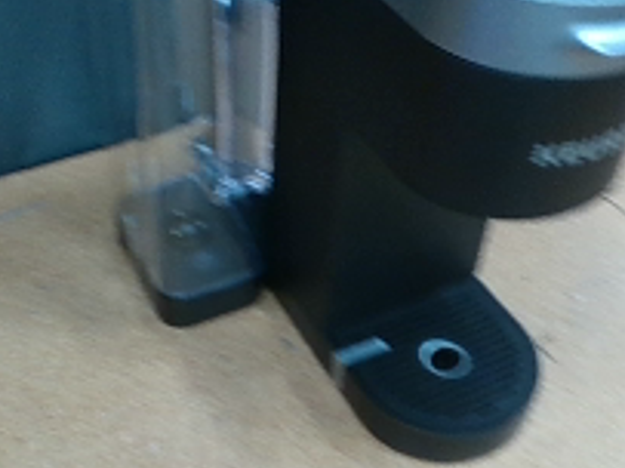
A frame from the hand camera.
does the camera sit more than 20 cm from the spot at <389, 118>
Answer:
yep
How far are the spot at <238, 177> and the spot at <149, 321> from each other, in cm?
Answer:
about 17.0 cm
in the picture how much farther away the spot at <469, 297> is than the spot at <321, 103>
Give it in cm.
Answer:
about 12.6 cm
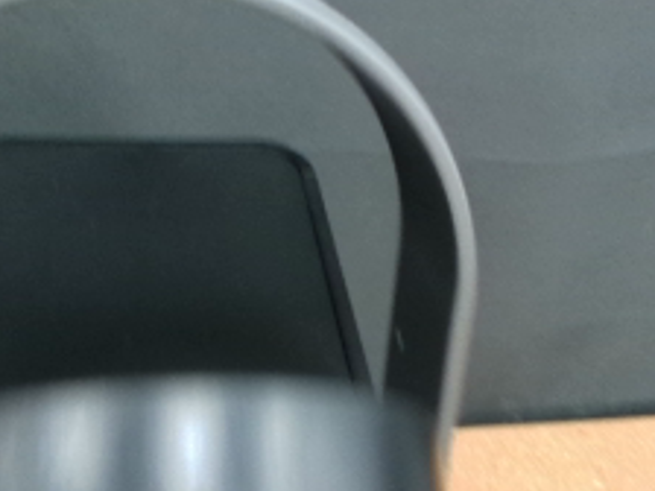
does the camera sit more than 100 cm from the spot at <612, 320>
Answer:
nope
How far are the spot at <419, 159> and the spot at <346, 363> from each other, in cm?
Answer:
about 9.3 cm
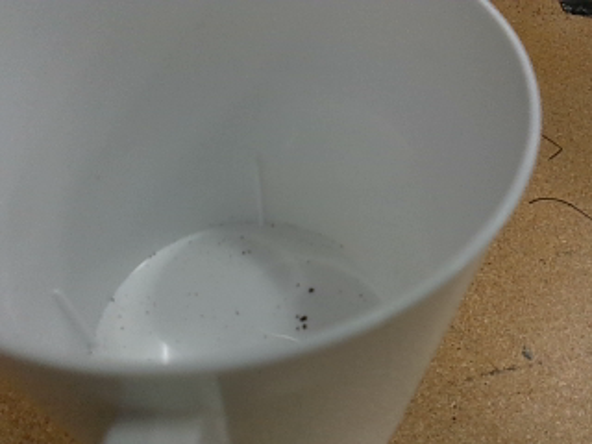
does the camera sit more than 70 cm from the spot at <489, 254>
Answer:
nope
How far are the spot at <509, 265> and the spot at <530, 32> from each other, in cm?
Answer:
about 25.5 cm
